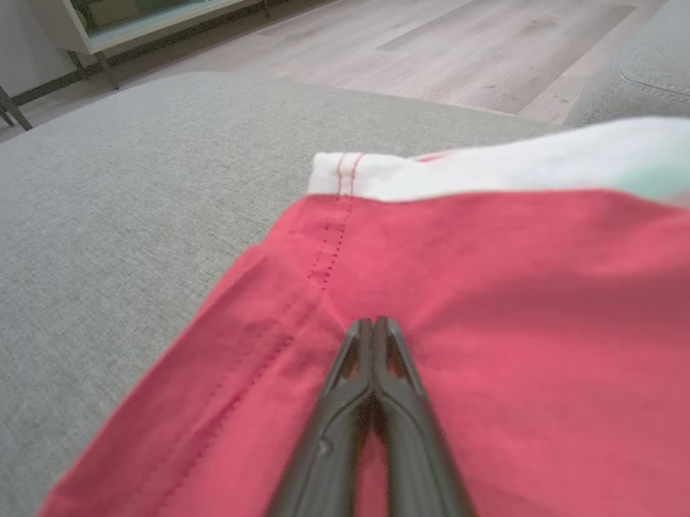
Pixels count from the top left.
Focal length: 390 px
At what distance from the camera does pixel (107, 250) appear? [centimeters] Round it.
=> Around 19 cm.
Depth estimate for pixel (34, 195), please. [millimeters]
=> Depth: 255 mm.
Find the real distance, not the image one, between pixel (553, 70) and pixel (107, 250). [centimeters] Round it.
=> Straight line: 141 cm.
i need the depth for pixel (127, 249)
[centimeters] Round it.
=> That's 19 cm.
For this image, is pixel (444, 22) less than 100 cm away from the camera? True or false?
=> false
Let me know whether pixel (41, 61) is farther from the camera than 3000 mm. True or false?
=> false
